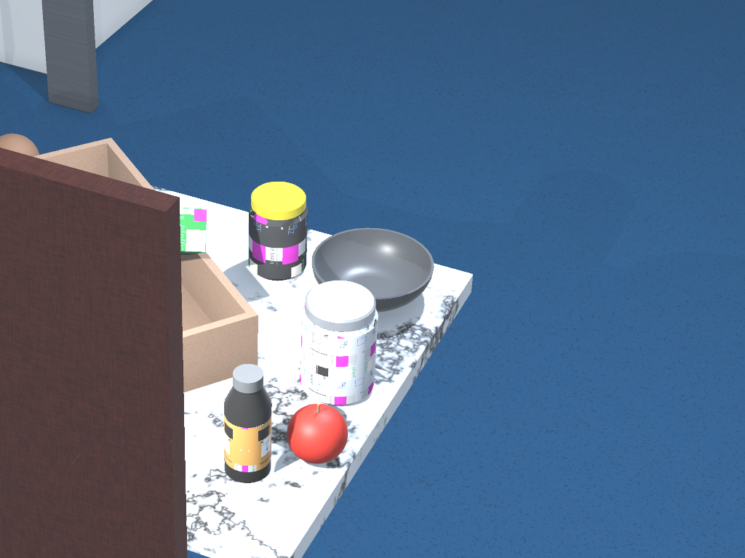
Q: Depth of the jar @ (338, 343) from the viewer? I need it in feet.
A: 6.0
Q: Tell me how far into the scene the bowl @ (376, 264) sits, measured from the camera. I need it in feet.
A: 6.8
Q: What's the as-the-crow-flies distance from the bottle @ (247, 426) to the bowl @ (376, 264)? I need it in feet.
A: 1.3
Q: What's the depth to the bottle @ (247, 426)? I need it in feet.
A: 5.7
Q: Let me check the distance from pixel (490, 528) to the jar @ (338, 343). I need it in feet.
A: 3.8
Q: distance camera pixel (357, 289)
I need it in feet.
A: 6.1
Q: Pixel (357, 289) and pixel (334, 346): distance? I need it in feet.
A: 0.2
